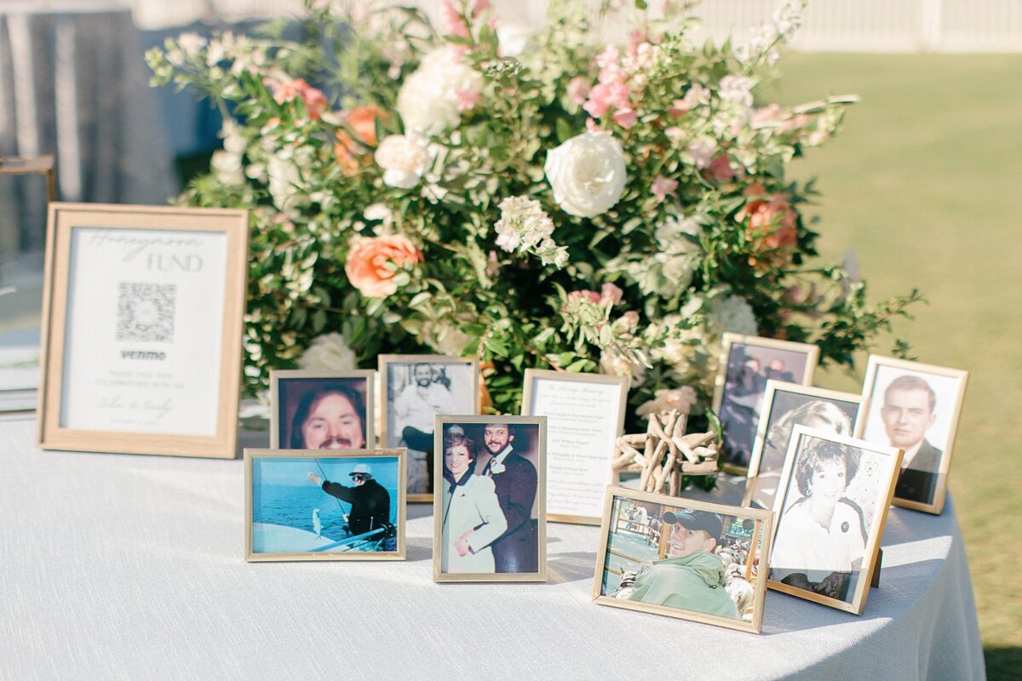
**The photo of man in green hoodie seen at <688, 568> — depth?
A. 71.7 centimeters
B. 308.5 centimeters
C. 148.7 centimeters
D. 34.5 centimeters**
C

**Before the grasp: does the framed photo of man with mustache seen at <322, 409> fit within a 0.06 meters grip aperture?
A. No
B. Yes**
A

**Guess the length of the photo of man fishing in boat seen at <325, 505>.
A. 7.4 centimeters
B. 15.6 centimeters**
B

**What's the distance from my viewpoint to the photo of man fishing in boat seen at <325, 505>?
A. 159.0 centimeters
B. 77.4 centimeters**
A

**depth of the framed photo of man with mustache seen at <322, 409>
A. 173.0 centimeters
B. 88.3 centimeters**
A

